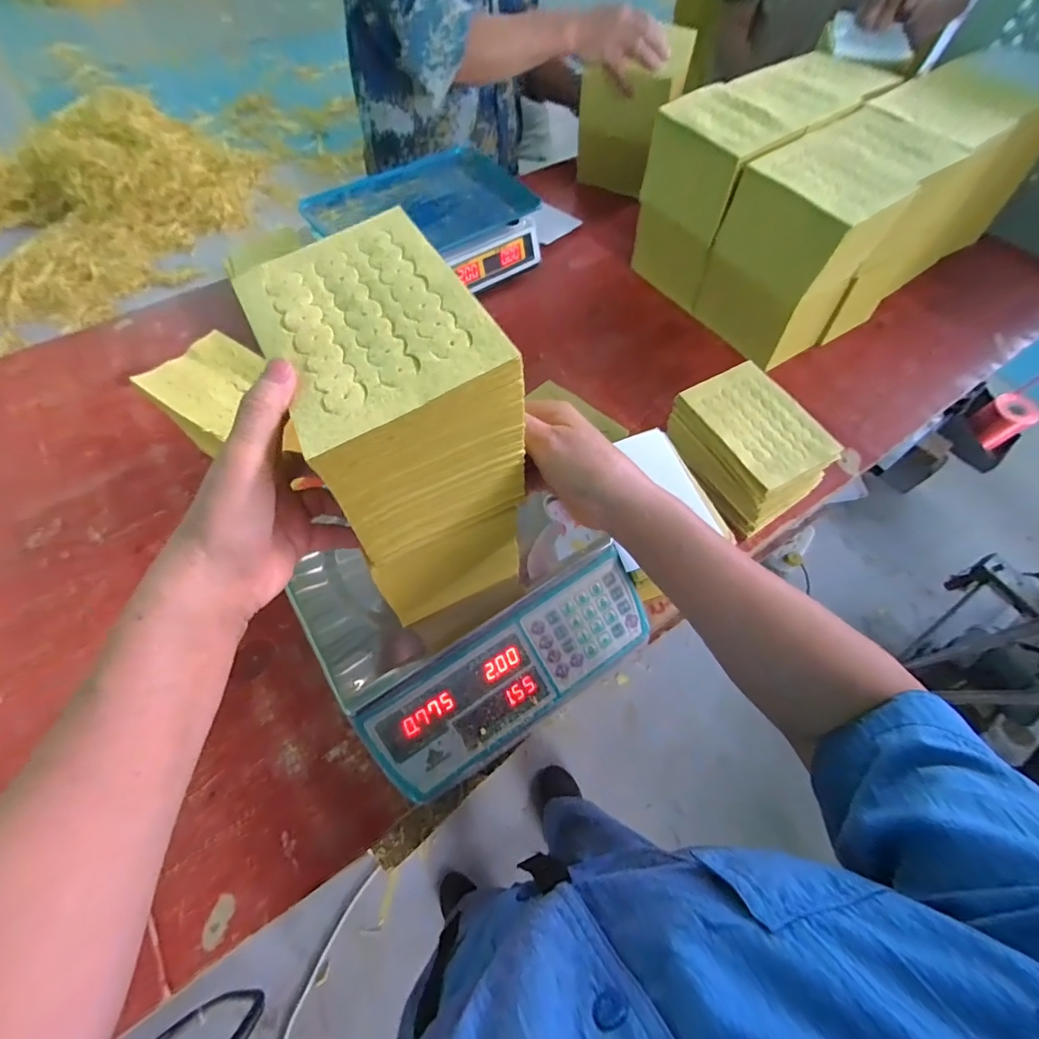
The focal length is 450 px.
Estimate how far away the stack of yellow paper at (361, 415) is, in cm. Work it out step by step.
Endpoints: (342, 230), (490, 587)
Actual span ≈ 29.5 cm
Span in pixels = √((490 - 342)² + (587 - 230)²) = 386 px
Depth = focal length · actual span / span in pixels = 450 · 29.5 / 386 = 34.4 cm
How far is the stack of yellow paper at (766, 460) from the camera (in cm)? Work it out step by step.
Endpoints: (709, 379), (798, 502)
Actual span ≈ 19.6 cm
Span in pixels = √((798 - 709)² + (502 - 379)²) = 152 px
Depth = focal length · actual span / span in pixels = 450 · 19.6 / 152 = 58.0 cm
